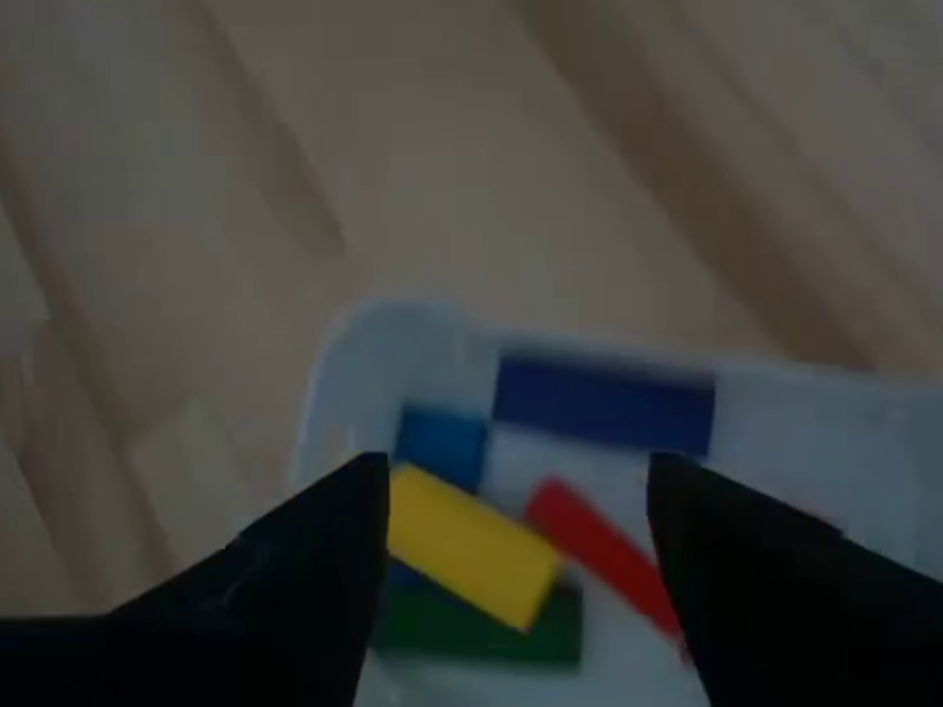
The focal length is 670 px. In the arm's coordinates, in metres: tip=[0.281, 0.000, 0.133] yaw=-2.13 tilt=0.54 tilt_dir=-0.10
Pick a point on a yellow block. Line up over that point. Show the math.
Yellow block: at (480, 554)
Where the gripper would land: (586, 458)
Gap right in the picture ≈ -0.030 m
Gap up in the picture ≈ -0.028 m
Picture right, in the arm's axes = (cos(yaw), sin(yaw)) = (cos(-2.13), sin(-2.13)) = (-0.531, -0.848)
Picture up, in the arm's axes = (-sin(yaw), cos(yaw)) = (0.848, -0.531)
Move = gap right × picture right + gap up × picture up = -0.030 × (-0.531, -0.848) + (-0.028) × (0.848, -0.531) = (-0.008, 0.040) m
Target = tip + move = (0.281, 0.000) + (-0.008, 0.040) = (0.273, 0.040) m
Length of the move = √((-0.008)² + 0.040²) = 0.041 m
Already lined up (within 0.02 m)? 0.041 ≥ 0.02, so no
